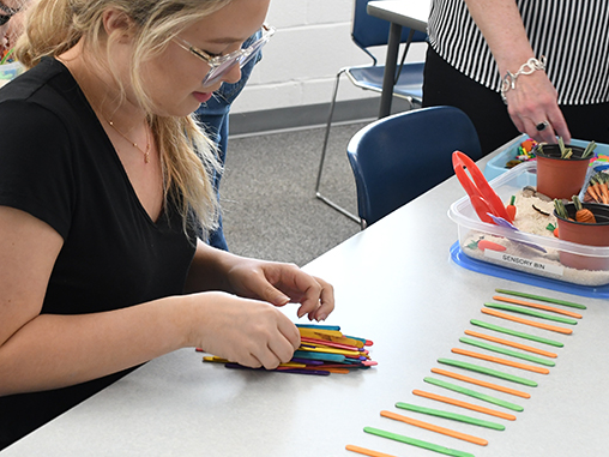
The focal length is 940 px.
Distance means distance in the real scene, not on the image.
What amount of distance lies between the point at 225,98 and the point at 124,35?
3.19 ft

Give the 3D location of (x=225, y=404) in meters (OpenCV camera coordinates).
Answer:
(-0.08, 0.18, 0.97)

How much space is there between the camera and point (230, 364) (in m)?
1.05

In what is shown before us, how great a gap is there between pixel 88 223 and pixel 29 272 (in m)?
0.11

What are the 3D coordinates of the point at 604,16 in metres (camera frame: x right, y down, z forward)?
(0.56, -0.40, 1.82)

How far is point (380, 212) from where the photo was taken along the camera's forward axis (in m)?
1.73

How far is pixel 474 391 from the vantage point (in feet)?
3.42

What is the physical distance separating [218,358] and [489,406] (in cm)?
30

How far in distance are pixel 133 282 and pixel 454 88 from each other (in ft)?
3.52

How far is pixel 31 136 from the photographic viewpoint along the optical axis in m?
0.96

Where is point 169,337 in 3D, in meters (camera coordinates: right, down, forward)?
(-0.14, 0.12, 1.00)

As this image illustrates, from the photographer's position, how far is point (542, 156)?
1.52 metres

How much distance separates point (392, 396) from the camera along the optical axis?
3.36 feet

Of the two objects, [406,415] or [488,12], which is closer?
[406,415]

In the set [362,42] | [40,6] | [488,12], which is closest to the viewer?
[40,6]

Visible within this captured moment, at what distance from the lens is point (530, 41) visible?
73.7 inches

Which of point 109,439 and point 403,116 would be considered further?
point 403,116

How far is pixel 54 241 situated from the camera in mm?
952

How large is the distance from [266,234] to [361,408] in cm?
230

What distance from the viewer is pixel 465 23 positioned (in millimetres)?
1889

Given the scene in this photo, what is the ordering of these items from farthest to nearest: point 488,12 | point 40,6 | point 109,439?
point 488,12 > point 40,6 > point 109,439

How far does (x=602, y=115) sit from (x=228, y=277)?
99 cm

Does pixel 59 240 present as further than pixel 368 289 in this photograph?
No
